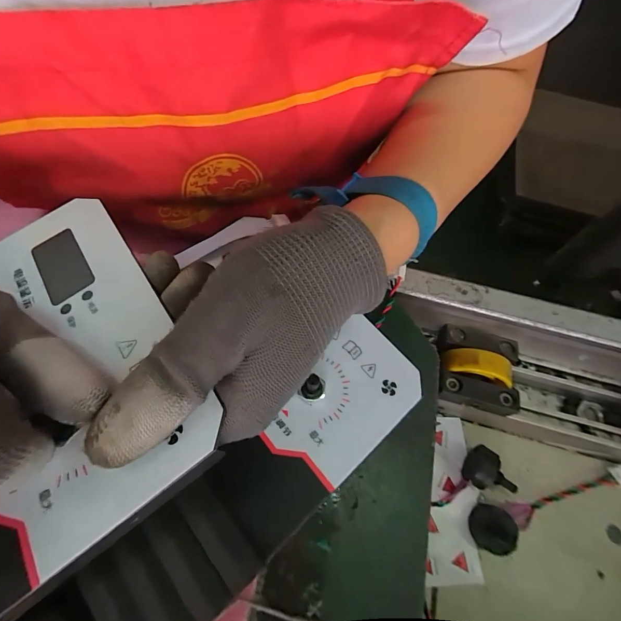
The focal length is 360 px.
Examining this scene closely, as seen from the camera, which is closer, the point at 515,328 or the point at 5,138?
the point at 5,138

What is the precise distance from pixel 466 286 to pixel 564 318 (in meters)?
0.066

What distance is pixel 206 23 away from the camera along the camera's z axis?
0.459 ft

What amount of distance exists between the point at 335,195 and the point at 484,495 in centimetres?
24.1

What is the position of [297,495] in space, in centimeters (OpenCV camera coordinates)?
(-0.7, 8.9, 17.9)

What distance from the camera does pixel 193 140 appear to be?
0.586ft

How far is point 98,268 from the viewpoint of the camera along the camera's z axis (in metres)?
0.157

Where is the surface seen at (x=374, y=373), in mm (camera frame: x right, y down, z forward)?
(32, 32, 189)

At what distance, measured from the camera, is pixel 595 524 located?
0.885ft

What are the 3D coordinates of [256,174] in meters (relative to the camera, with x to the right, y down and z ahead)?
(-0.032, -0.081, 0.203)

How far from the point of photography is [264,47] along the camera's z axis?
152 millimetres

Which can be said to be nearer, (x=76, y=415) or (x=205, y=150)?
(x=76, y=415)

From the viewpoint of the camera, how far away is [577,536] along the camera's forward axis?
264mm

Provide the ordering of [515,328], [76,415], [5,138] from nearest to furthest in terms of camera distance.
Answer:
[76,415] < [5,138] < [515,328]

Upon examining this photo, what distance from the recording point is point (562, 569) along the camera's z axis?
256 millimetres

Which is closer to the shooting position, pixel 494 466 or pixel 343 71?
pixel 343 71

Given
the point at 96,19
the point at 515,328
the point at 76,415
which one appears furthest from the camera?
the point at 515,328

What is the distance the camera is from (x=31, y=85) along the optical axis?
14.6 cm

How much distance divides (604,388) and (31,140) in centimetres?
40.5

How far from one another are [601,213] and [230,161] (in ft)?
4.427

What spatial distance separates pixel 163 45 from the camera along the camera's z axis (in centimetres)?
14.5

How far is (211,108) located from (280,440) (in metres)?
0.162

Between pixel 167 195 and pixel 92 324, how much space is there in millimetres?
84
